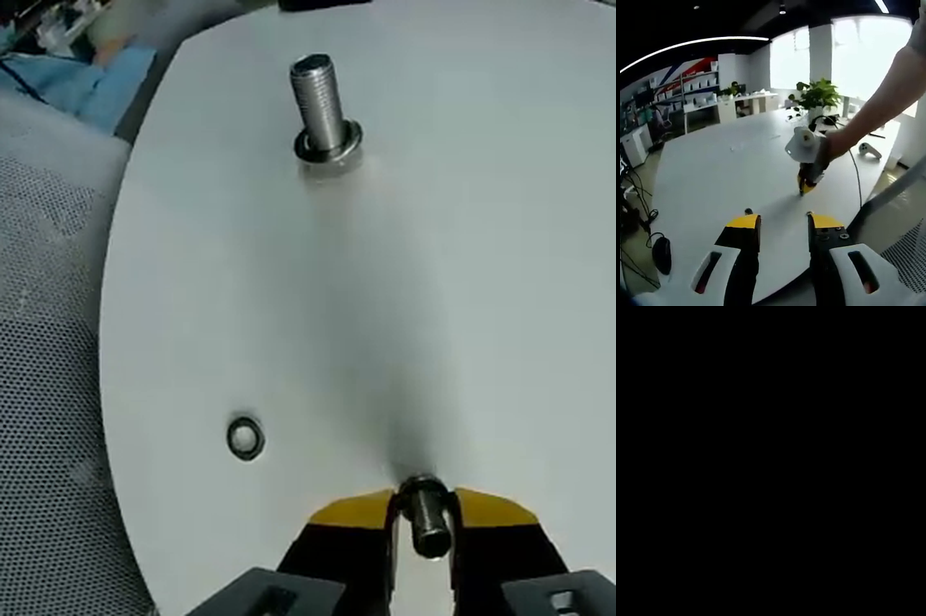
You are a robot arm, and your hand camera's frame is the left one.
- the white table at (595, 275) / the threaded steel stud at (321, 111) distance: 153 mm
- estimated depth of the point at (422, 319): 141 mm
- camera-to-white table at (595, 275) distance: 124 mm
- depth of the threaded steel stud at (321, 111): 141 mm
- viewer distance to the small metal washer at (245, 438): 145 mm
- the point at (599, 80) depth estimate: 165 mm
